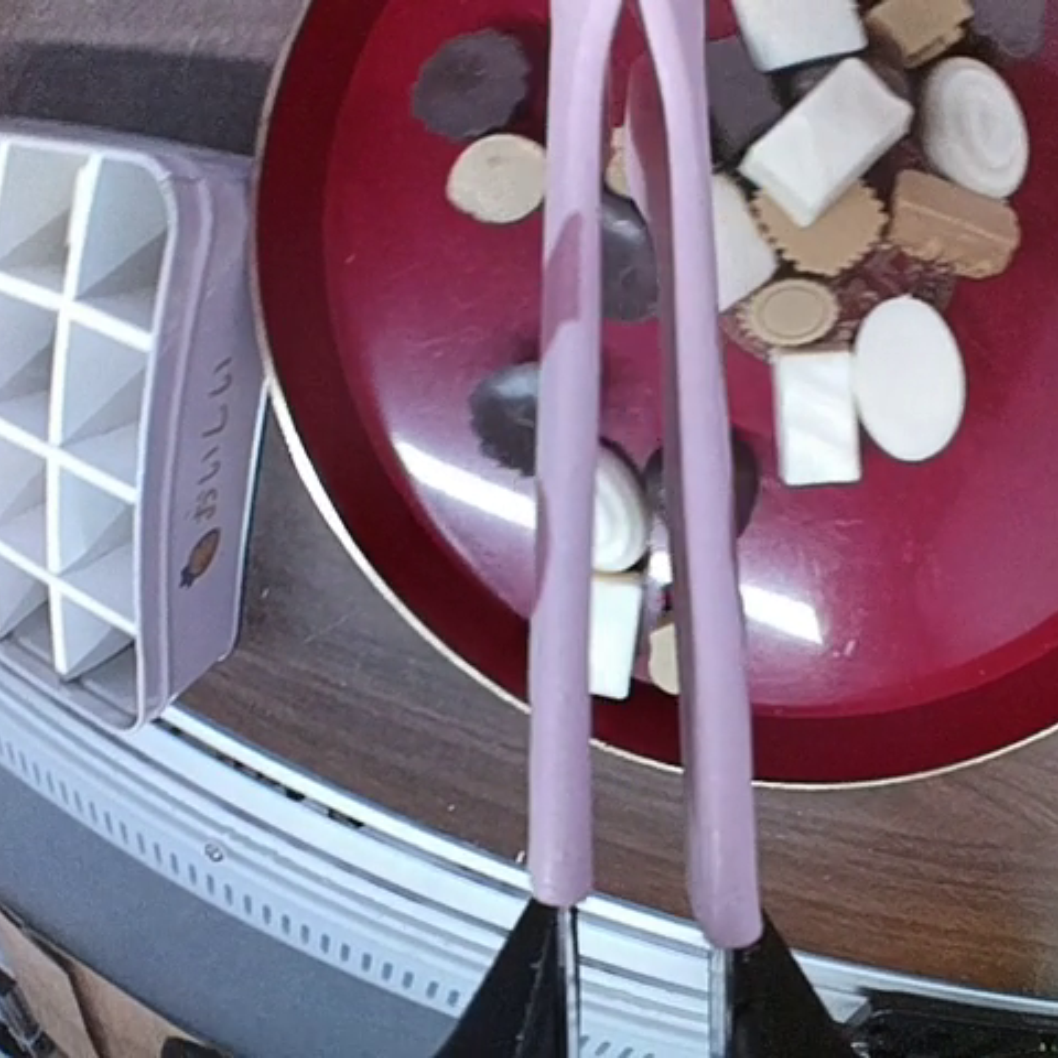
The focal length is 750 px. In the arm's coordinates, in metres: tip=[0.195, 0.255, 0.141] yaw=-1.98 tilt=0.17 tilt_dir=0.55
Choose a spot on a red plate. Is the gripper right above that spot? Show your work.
Red plate: at (946, 605)
Spot straight below the gripper: (705, 574)
Gap right in the picture ≈ 0.073 m
Gap up in the picture ≈ -0.009 m
Picture right, in the arm's axes = (cos(yaw), sin(yaw)) = (cos(-1.98), sin(-1.98)) = (-0.398, -0.917)
Picture up, in the arm's axes = (-sin(yaw), cos(yaw)) = (0.917, -0.398)
Move = gap right × picture right + gap up × picture up = 0.073 × (-0.398, -0.917) + (-0.009) × (0.917, -0.398) = (-0.037, -0.063) m
New position = tip + move = (0.195, 0.255) + (-0.037, -0.063) = (0.158, 0.192) m
Length of the move = √((-0.037)² + (-0.063)²) = 0.073 m
Lined up (within 0.02 m)? 0.073 ≥ 0.02, so no
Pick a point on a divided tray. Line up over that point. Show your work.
Divided tray: at (89, 375)
Spot straight below the gripper: (705, 574)
Gap right in the picture ≈ -0.175 m
Gap up in the picture ≈ 0.072 m
Picture right, in the arm's axes = (cos(yaw), sin(yaw)) = (cos(-1.98), sin(-1.98)) = (-0.398, -0.917)
Picture up, in the arm's axes = (-sin(yaw), cos(yaw)) = (0.917, -0.398)
Move = gap right × picture right + gap up × picture up = -0.175 × (-0.398, -0.917) + 0.072 × (0.917, -0.398) = (0.136, 0.132) m
New position = tip + move = (0.195, 0.255) + (0.136, 0.132) = (0.331, 0.387) m
Length of the move = √(0.136² + 0.132²) = 0.190 m
Lined up already (within 0.02 m)? 0.190 ≥ 0.02, so no
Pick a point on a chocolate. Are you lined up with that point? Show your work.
Chocolate: at (472, 87)
Spot straight below the gripper: (705, 574)
Gap right in the picture ≈ -0.053 m
Gap up in the picture ≈ 0.134 m
Picture right, in the arm's axes = (cos(yaw), sin(yaw)) = (cos(-1.98), sin(-1.98)) = (-0.398, -0.917)
Picture up, in the arm's axes = (-sin(yaw), cos(yaw)) = (0.917, -0.398)
Move = gap right × picture right + gap up × picture up = -0.053 × (-0.398, -0.917) + 0.134 × (0.917, -0.398) = (0.144, -0.005) m
New position = tip + move = (0.195, 0.255) + (0.144, -0.005) = (0.339, 0.250) m
Length of the move = √(0.144² + (-0.005)²) = 0.144 m
Lined up (within 0.02 m)? 0.144 ≥ 0.02, so no
